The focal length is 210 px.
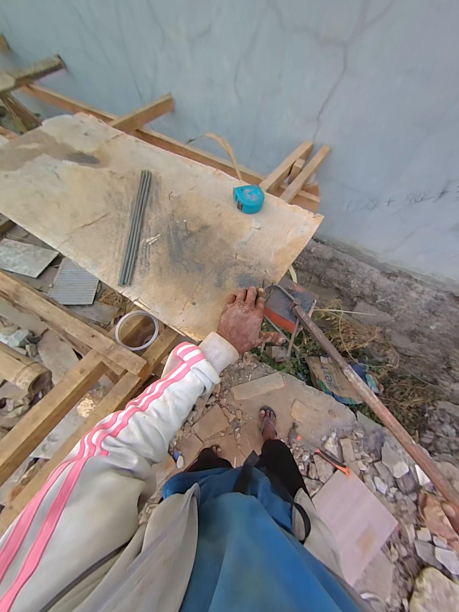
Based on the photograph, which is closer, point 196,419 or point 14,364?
point 14,364

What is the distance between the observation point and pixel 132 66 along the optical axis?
3.621ft

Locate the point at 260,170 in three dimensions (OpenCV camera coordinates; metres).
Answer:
(0.170, -0.734, 1.161)

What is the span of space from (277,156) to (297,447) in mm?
1561

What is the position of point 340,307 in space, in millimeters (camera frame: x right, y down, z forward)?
(760, 11, 1474)

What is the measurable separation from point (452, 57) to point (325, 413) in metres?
1.529

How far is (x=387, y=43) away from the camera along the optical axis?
2.141ft

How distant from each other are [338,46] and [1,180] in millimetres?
1158

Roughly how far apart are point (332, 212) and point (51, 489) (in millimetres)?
1426

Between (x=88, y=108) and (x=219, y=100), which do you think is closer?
(x=219, y=100)

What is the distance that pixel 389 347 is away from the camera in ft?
5.119

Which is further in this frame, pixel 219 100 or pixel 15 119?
pixel 15 119

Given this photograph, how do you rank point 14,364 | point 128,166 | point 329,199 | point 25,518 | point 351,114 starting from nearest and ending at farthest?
point 25,518
point 14,364
point 128,166
point 351,114
point 329,199

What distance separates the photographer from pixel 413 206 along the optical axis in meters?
0.978

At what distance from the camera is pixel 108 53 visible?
44.62 inches

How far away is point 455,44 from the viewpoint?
587 millimetres

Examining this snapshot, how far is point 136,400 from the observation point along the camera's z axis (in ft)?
1.133

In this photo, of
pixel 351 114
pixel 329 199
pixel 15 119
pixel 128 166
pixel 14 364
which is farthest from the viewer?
pixel 15 119

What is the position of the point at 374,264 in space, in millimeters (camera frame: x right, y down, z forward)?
(881, -249, 1300)

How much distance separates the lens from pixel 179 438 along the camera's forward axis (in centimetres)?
119.7

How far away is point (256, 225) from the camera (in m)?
0.599

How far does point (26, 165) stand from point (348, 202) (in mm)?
1332

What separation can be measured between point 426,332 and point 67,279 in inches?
101.51
